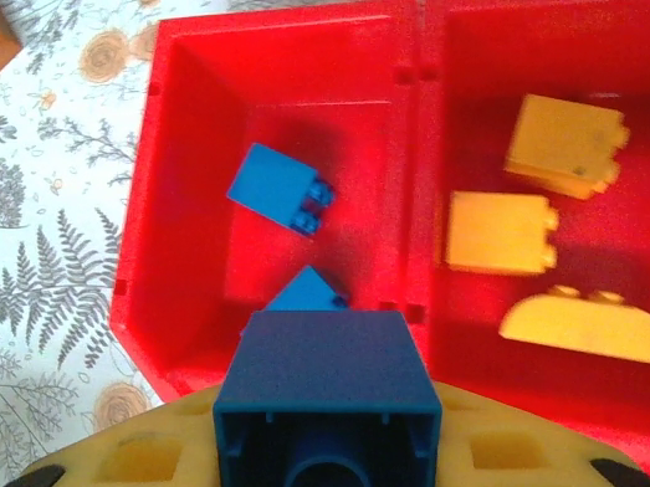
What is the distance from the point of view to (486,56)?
0.677 ft

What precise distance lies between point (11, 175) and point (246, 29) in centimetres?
23.5

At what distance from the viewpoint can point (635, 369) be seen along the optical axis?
211mm

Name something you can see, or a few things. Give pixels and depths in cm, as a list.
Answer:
- blue brick [326, 379]: 7.5 cm

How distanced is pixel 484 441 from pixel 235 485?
0.036 meters

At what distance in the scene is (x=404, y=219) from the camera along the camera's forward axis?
174mm

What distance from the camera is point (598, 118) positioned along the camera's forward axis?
201mm

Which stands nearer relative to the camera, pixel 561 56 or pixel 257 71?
pixel 561 56

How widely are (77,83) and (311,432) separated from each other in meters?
0.340

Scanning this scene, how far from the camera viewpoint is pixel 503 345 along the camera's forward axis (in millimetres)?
228

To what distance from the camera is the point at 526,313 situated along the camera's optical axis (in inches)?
7.80

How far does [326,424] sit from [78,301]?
0.276m

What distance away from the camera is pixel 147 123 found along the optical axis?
0.699 ft

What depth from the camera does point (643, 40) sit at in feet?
0.606

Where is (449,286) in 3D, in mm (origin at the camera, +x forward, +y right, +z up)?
(230, 58, -20)

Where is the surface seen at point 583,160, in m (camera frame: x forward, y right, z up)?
(0.201, 0.108, 0.035)

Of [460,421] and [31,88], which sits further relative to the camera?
[31,88]

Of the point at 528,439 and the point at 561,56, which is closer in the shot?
the point at 528,439
